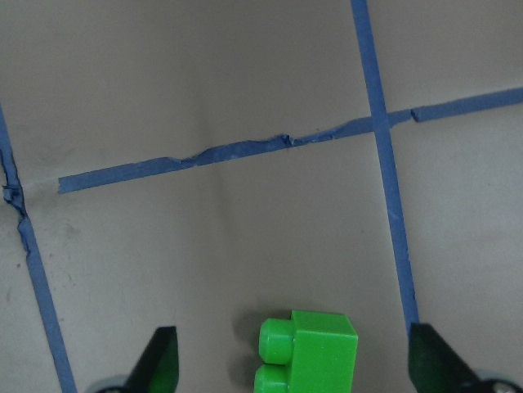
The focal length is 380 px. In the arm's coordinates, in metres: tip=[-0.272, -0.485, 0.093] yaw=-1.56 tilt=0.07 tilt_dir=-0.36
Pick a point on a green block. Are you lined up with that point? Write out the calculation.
Green block: at (310, 356)
Going straight down, the gripper lands at: (277, 276)
Gap right in the picture ≈ 0.018 m
Gap up in the picture ≈ -0.041 m
Picture right, in the arm's axes = (cos(yaw), sin(yaw)) = (cos(-1.56), sin(-1.56)) = (0.011, -1.000)
Picture up, in the arm's axes = (-sin(yaw), cos(yaw)) = (1.000, 0.011)
Move = gap right × picture right + gap up × picture up = 0.018 × (0.011, -1.000) + (-0.041) × (1.000, 0.011) = (-0.041, -0.018) m
Target = tip + move = (-0.272, -0.485) + (-0.041, -0.018) = (-0.313, -0.503) m
Length of the move = √((-0.041)² + (-0.018)²) = 0.045 m
Lined up (within 0.02 m)? 0.045 ≥ 0.02, so no
